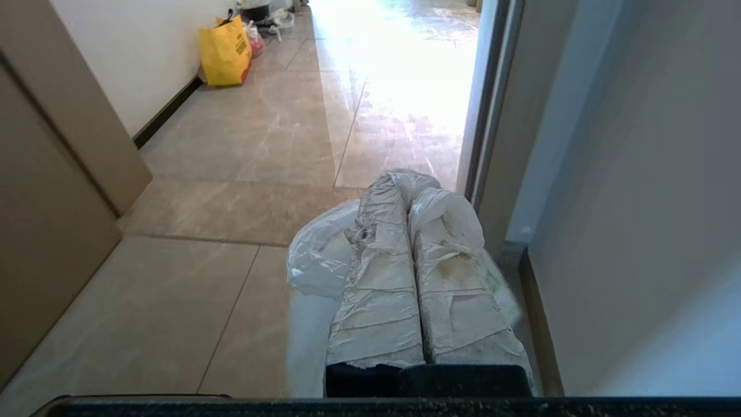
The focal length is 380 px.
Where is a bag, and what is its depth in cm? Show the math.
Pixel: (224, 50)
Opposite edges: (200, 56), (247, 43)
Span in the image = √((247 − 200)² + (56 − 43)²) = 49 px
Physical span ≈ 22.7 cm
Distance from the camera = focal length × physical span ÷ span in the image = 380 × 22.7 ÷ 49 = 176.0 cm
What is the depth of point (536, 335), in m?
0.832
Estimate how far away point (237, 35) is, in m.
1.677
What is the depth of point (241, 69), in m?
1.698
